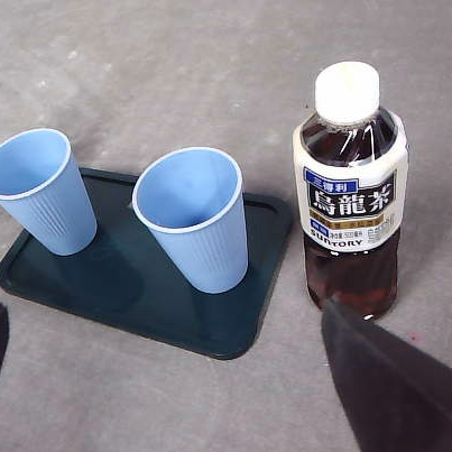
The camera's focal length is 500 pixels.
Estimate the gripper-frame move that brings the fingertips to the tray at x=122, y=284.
left by 1.5 inches / down by 6.6 inches / forward by 11.5 inches

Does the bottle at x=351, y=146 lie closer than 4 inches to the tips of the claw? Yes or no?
no

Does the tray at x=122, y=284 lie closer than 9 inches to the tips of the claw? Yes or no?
no

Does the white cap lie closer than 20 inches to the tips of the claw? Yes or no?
yes

